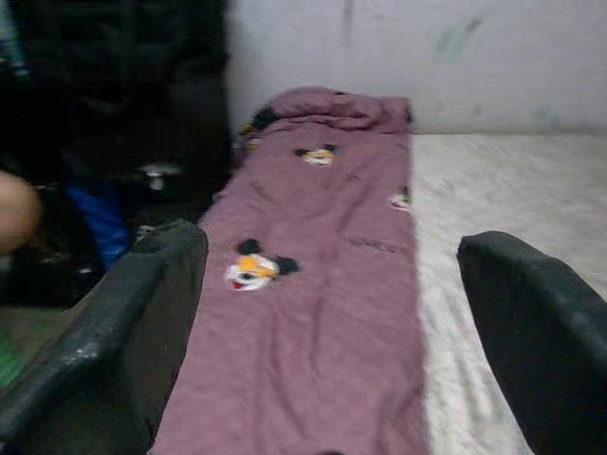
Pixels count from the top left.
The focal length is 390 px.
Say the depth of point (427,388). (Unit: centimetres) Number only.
46.8
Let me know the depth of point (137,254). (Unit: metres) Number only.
0.075
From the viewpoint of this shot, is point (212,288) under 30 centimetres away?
no
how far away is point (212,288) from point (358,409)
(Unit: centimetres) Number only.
30.7
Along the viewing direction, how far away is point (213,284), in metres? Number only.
0.635
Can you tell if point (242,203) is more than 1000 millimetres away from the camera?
no
